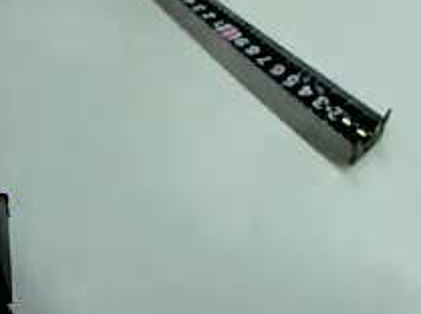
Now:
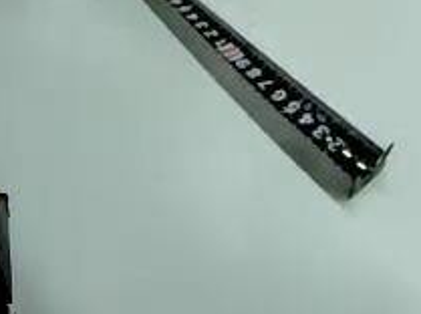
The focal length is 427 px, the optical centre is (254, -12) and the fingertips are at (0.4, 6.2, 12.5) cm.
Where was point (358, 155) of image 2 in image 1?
[358, 123]
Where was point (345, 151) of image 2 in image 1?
[345, 120]
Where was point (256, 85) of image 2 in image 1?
[256, 61]
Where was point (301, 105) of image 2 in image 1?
[299, 78]
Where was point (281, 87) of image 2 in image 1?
[279, 62]
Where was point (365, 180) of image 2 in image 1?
[366, 146]
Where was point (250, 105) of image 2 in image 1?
[251, 81]
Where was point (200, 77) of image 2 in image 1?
[200, 58]
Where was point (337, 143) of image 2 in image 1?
[336, 112]
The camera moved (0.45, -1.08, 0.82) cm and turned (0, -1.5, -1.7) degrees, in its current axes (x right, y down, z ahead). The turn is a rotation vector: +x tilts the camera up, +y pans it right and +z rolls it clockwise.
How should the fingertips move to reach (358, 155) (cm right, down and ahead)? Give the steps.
In image 1: (358, 123)
Lens distortion: too large to triangulate
Depth ≈ 17.8 cm
Right of the camera ≈ 4.7 cm
Down from the camera ≈ 7.5 cm
Offset = (right, down, depth) − fingertips = (4.7, 7.5, 17.8) − (0.4, 6.2, 12.5) = (4.3, 1.3, 5.3) cm
Between the fingers? no
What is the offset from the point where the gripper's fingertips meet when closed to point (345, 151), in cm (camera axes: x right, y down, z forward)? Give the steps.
In image 1: (345, 120)
Lens distortion: too large to triangulate
Depth ≈ 18.2 cm
Right of the camera ≈ 4.2 cm
Down from the camera ≈ 7.5 cm
Offset = (right, down, depth) − fingertips = (4.2, 7.5, 18.2) − (0.4, 6.2, 12.5) = (3.8, 1.3, 5.7) cm
Between the fingers? no
